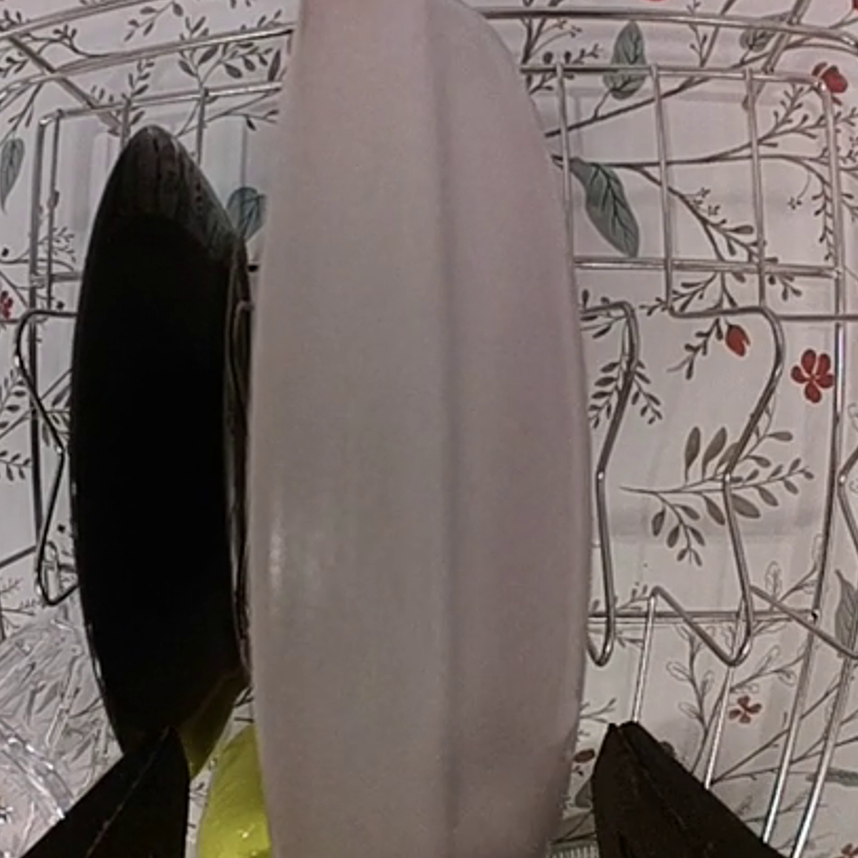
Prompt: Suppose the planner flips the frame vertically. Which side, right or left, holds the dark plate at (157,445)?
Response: Left

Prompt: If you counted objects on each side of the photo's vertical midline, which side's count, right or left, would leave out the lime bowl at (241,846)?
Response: Right

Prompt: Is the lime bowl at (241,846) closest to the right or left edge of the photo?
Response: Left

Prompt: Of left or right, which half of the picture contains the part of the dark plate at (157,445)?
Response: Left

